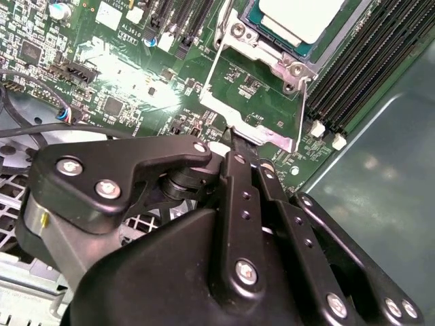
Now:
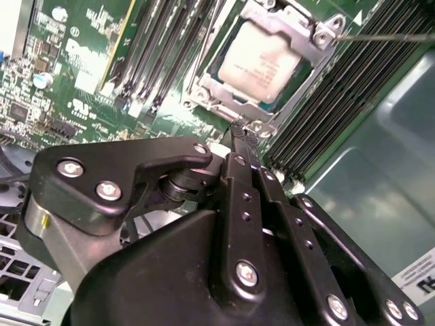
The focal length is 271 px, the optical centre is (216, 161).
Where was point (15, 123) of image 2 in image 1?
[26, 67]
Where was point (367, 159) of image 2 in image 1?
[421, 101]
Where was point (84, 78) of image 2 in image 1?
[106, 11]
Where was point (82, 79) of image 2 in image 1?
[104, 13]
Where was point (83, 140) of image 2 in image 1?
[102, 88]
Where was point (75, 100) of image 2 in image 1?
[94, 39]
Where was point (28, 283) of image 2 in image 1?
hidden
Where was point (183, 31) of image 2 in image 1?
out of view
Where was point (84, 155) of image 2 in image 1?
on the gripper
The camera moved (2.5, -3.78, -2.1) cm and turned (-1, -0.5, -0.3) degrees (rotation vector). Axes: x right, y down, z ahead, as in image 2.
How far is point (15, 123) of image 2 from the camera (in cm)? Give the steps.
In image 1: (26, 67)
Lens distortion: small
Corrected for the turn = (26, 67) rotated by (1, 0.5, 0.3) degrees = (29, 61)
Parallax in y = 61 − 123 = -62 px
Pixels from centre = 61 − 161 = -100 px
Depth = (focal length × move down − pixels from centre × move ahead) / parallax = (271 × (-3.78) − (-100) × (-2.1)) / (-62) = (-1024.38 − 210) / (-62) = -1234.38 / (-62) = 19.9 cm
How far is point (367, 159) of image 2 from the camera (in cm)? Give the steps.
In image 1: (421, 101)
Lens distortion: small
Corrected for the turn = (421, 101) rotated by (1, 0.5, 0.3) degrees = (426, 97)
Parallax in y = 97 − 159 = -62 px
Pixels from centre = 97 − 161 = -64 px
Depth = (focal length × move down − pixels from centre × move ahead) / parallax = (271 × (-3.78) − (-64) × (-2.1)) / (-62) = (-1024.38 − 134.4) / (-62) = -1158.78 / (-62) = 18.7 cm
